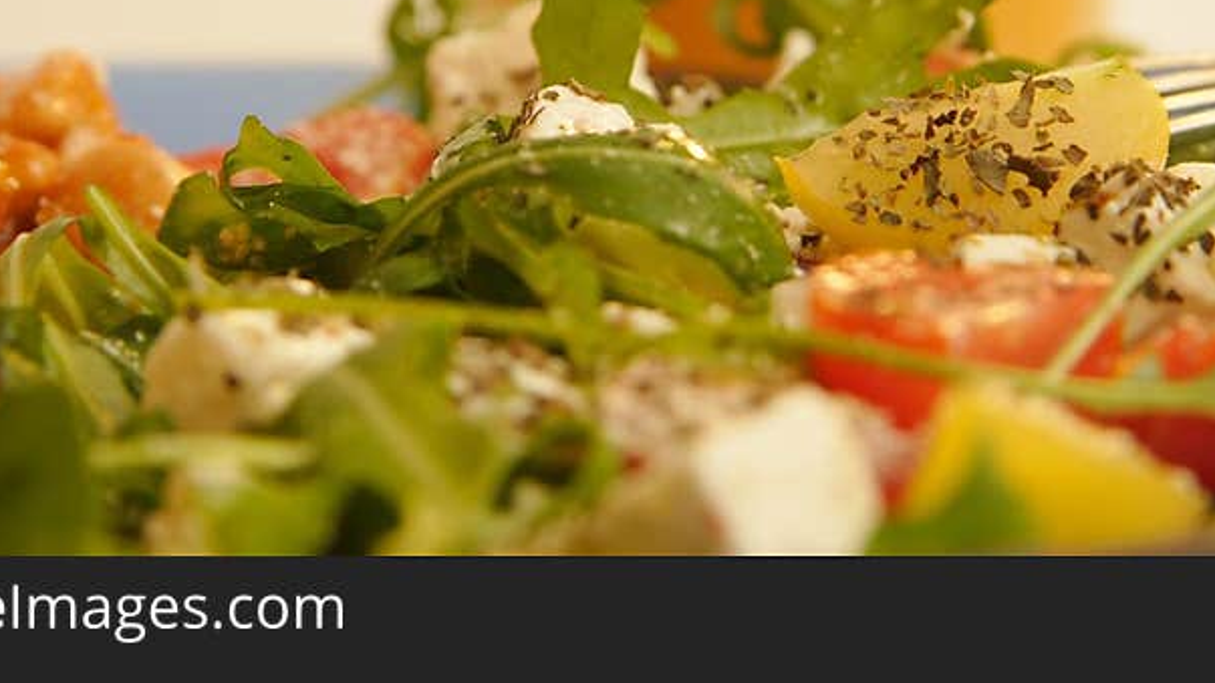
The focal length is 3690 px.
Give me the depth of the crumbled cheese near column 240, row 365.
1) 0.13 meters 2) 0.26 meters 3) 0.53 meters
-> 2
Is the camera closer to pixel column 1211, row 144 than to pixel column 1155, row 496?
1) No 2) Yes
-> 1
Next, the distance between the yellow lemon wedge near column 976, row 156 and the crumbled cheese near column 240, row 365.
1) 0.07 meters 2) 0.02 meters 3) 0.01 meters 4) 0.03 meters
-> 1
In this picture, how far from the camera is pixel column 680, row 510?
1) 0.17 meters 2) 0.12 meters 3) 0.24 meters 4) 0.34 meters
-> 3
distance from camera to the diced tomato near column 952, row 319?
1) 0.07 meters 2) 0.14 meters 3) 0.26 meters
-> 3
Estimate how far pixel column 680, row 510 lies from the diced tomato near column 952, row 319 in the physical scene. I need it in m. A rough figure will do.
-> 0.03 meters
i need the depth for the yellow lemon wedge near column 976, row 156
1) 0.29 meters 2) 0.43 meters
-> 1
Kindly provide the distance between pixel column 1155, row 496 and pixel column 1211, row 144.
1) 0.17 meters 2) 0.10 meters
-> 2
